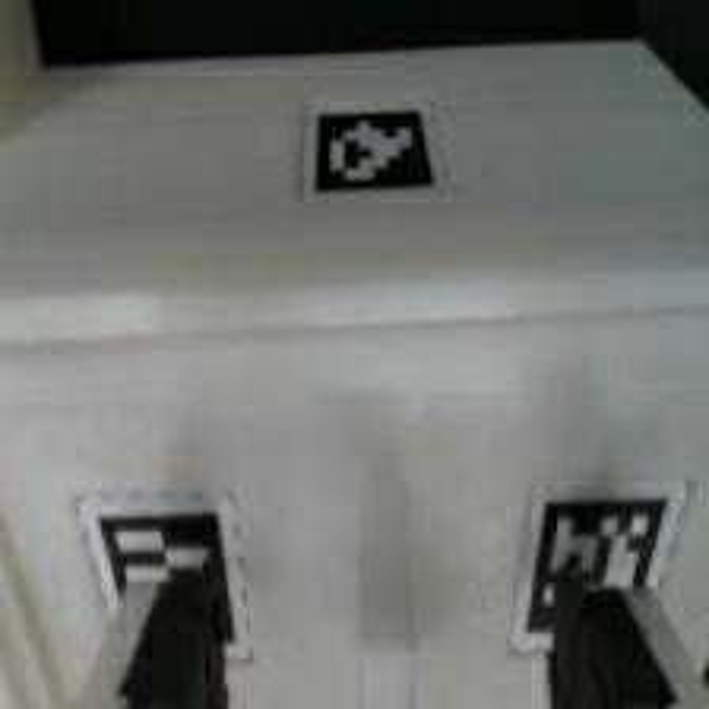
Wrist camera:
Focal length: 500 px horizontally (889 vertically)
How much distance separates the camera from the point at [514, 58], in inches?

The point at [514, 58] sits about 4.3 in away.

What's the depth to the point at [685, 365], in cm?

The point at [685, 365] sits about 7.3 cm away.

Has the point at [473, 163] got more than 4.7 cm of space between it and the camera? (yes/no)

Yes.

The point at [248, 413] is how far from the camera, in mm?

Looks like 74 mm.

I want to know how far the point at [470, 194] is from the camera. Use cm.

7.9 cm from the camera.

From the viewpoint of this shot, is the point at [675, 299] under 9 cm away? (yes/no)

Yes.

